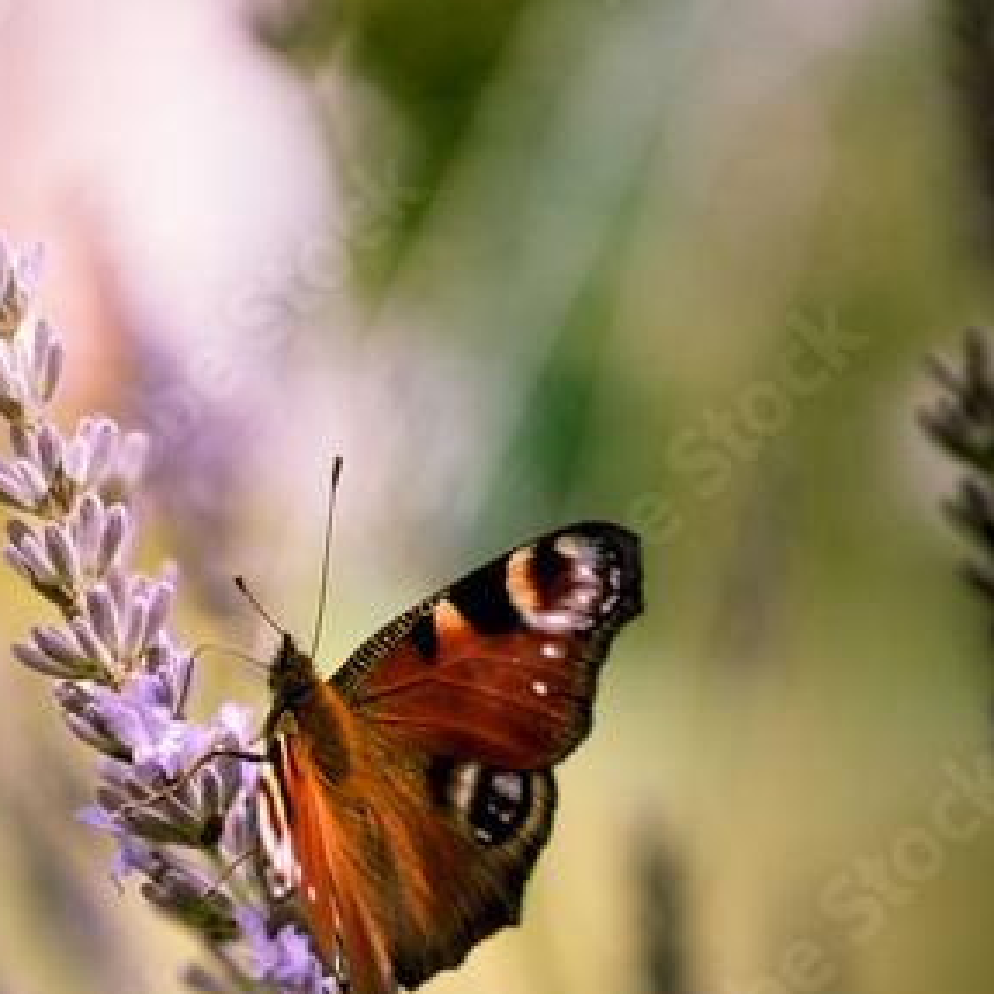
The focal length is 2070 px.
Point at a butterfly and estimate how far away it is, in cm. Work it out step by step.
Location: (438, 767)
Endpoints: (320, 954), (583, 524)
Size in pixels = sqrt((583 - 320)^2 + (954 - 524)^2) = 504 px
Real size: about 3.9 cm
Depth = focal length * real size / size in pixels = 2070 * 3.9 / 504 = 16.0 cm
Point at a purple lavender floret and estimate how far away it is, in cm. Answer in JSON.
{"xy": [133, 677], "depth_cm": 14.7}
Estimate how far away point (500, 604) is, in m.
0.16
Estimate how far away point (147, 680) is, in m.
0.15
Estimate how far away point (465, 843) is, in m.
0.16
